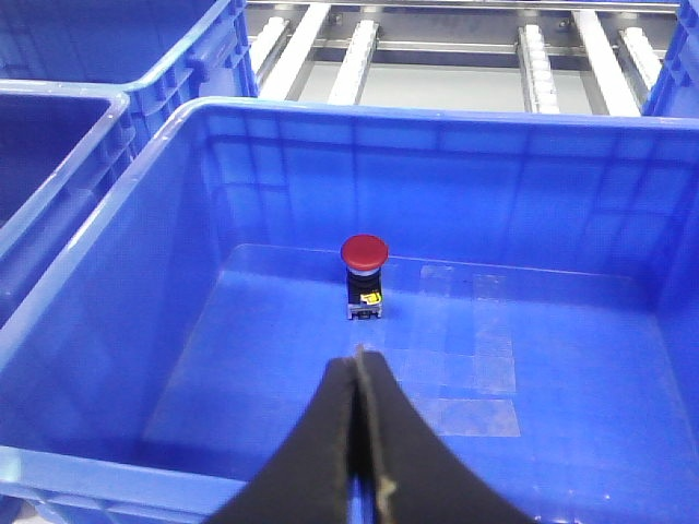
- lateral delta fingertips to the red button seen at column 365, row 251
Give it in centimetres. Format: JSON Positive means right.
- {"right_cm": 1.0}
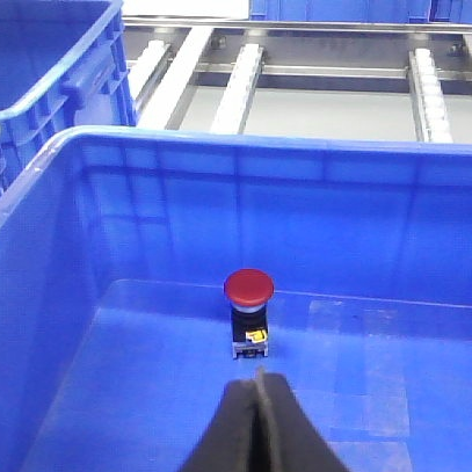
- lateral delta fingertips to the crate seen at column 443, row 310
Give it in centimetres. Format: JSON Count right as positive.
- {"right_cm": 17.2}
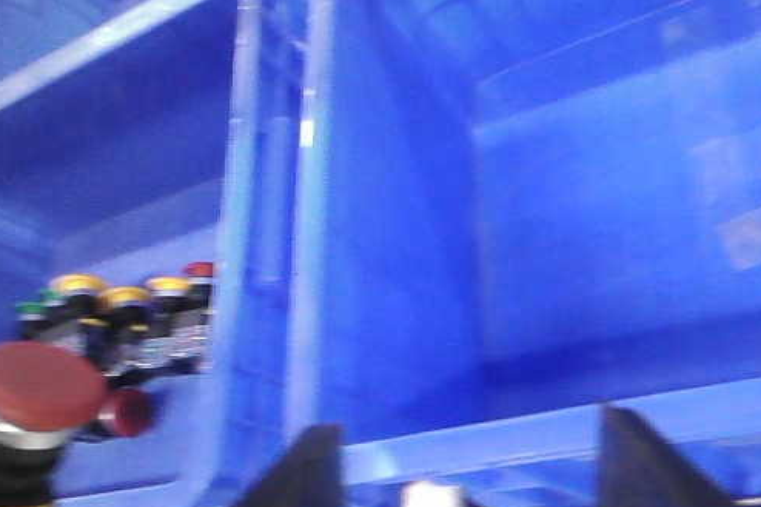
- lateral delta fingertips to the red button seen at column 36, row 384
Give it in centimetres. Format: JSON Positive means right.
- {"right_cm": -13.0}
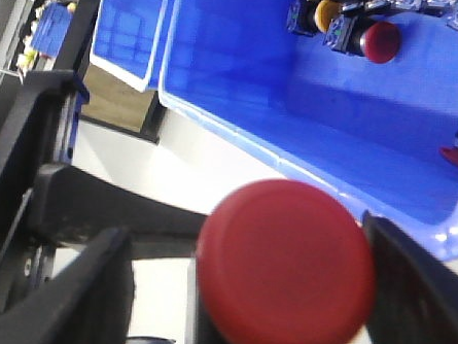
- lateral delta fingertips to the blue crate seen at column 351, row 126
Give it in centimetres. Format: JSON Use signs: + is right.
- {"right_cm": 11.1}
